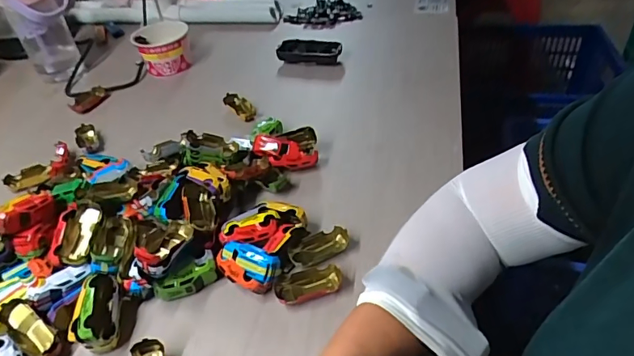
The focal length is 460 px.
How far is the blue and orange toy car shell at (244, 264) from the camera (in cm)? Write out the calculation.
Edge pixels: (218, 252), (275, 279)
Actual size ≈ 6.3 cm
Apparent size = √((275 - 218)² + (279 - 252)²) = 63 px
Distance = focal length × actual size / apparent size = 460 × 6.3 / 63 = 46.0 cm
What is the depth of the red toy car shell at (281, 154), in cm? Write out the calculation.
Edge pixels: (252, 146), (318, 160)
Actual size ≈ 8.3 cm
Apparent size = √((318 - 252)² + (160 - 146)²) = 67 px
Distance = focal length × actual size / apparent size = 460 × 8.3 / 67 = 57.0 cm
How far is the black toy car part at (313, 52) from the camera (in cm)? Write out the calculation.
Edge pixels: (275, 50), (341, 53)
Actual size ≈ 10.2 cm
Apparent size = √((341 - 275)² + (53 - 50)²) = 66 px
Distance = focal length × actual size / apparent size = 460 × 10.2 / 66 = 71.1 cm
